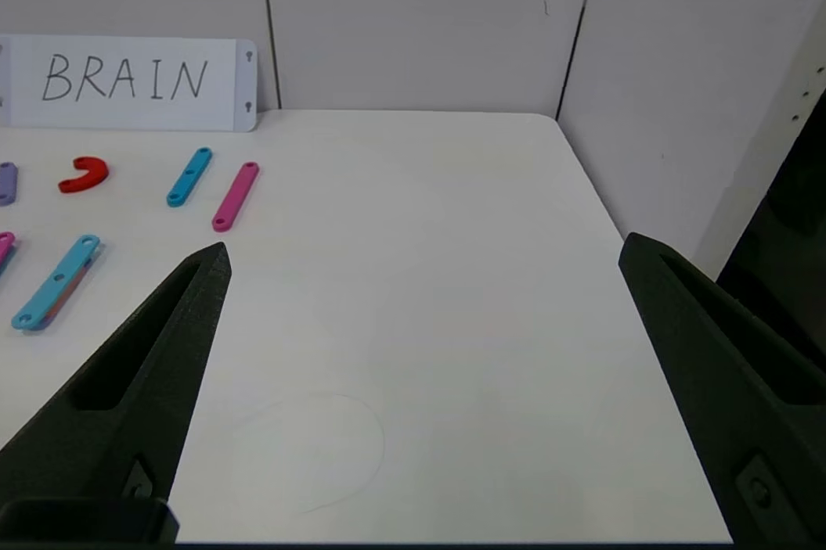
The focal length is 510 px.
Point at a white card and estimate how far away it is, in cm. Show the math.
Location: (74, 81)
Edges: (123, 128), (124, 37)
Size in the image = √((124 − 123)² + (128 − 37)²) = 91 px
Real size ≈ 11.7 cm
Distance from the camera = focal length × real size ÷ size in the image = 510 × 11.7 ÷ 91 = 65.6 cm
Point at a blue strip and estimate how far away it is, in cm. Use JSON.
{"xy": [54, 286], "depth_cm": 42.6}
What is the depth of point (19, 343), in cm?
39.4
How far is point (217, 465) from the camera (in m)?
0.322
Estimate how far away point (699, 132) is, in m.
0.396
